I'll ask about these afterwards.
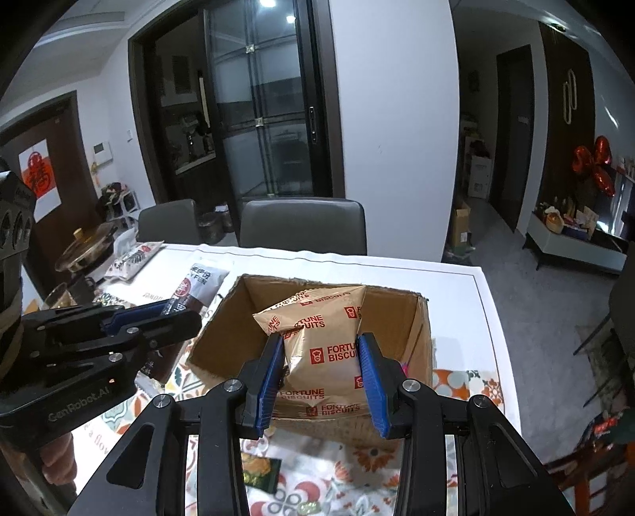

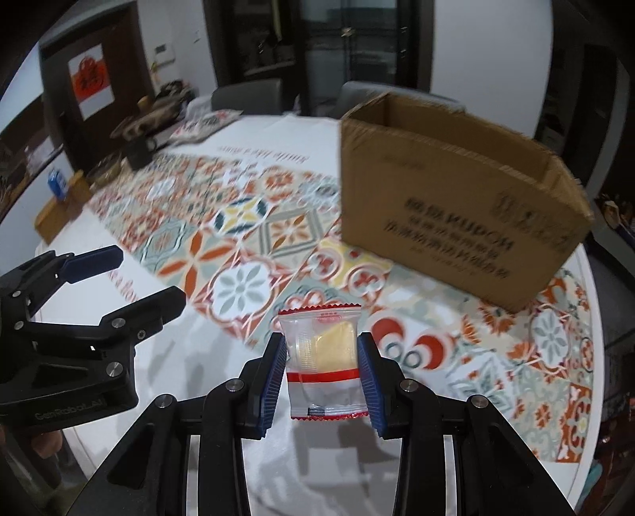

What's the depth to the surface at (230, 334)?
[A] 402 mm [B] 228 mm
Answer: B
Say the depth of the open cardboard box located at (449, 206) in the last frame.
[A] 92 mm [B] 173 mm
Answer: B
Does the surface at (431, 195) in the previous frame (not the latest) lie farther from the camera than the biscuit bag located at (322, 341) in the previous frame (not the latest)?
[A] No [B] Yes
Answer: B
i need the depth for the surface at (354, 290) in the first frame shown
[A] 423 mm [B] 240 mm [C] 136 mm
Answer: C
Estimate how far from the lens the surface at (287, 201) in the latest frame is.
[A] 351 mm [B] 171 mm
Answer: A
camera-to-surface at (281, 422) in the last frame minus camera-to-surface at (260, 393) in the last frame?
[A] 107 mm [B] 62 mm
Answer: A
